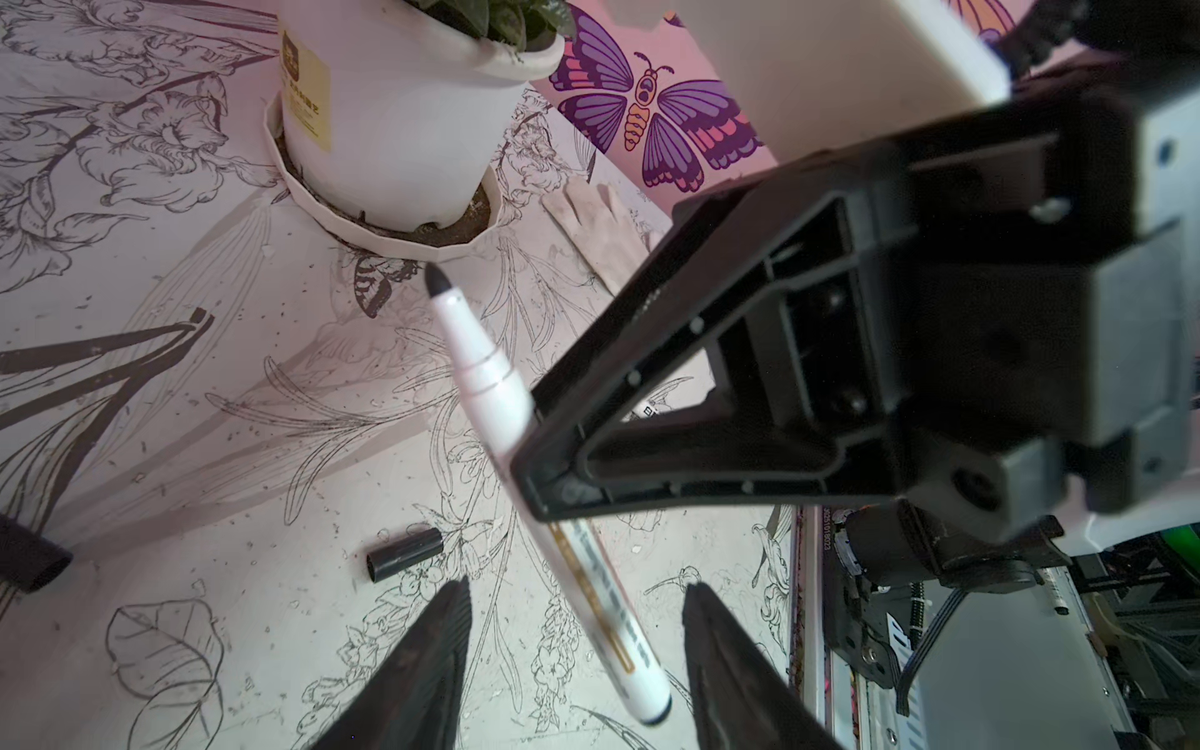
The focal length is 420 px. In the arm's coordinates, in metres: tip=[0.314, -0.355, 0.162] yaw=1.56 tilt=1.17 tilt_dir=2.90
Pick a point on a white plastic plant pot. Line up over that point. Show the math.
White plastic plant pot: at (389, 130)
Going straight down, the gripper lands at: (416, 661)
Offset right in the image ≈ -0.085 m
Offset up in the image ≈ 0.231 m
Image right, in the arm's axes = (cos(yaw), sin(yaw)) = (cos(1.56), sin(1.56)) = (0.011, 1.000)
Image up, in the arm's axes = (-sin(yaw), cos(yaw)) = (-1.000, 0.011)
Move = offset right * image right + offset up * image up = -0.085 * (0.011, 1.000) + 0.231 * (-1.000, 0.011) = (-0.232, -0.082) m
New position = tip + move = (0.314, -0.355) + (-0.232, -0.082) = (0.082, -0.437) m
Distance to move = sqrt((-0.232)^2 + (-0.082)^2) = 0.246 m
Lined up already (within 0.02 m)? 0.246 >= 0.02, so no
